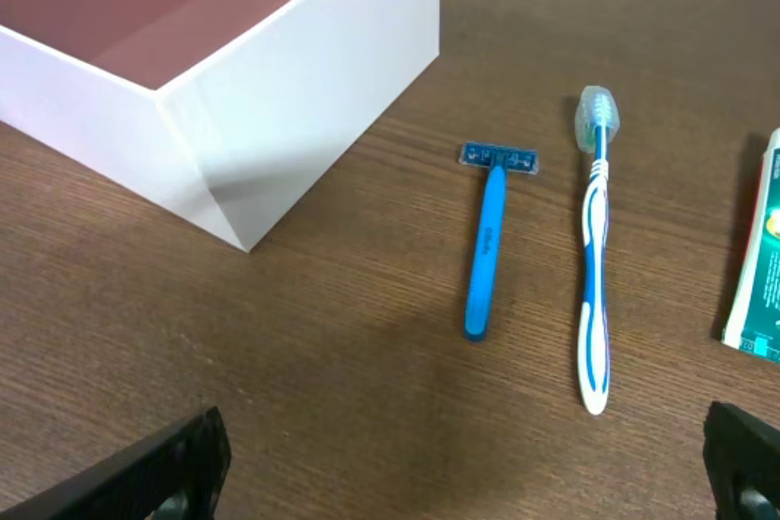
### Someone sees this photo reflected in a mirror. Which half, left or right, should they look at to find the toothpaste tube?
left

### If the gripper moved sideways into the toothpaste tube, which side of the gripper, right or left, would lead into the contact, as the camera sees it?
right

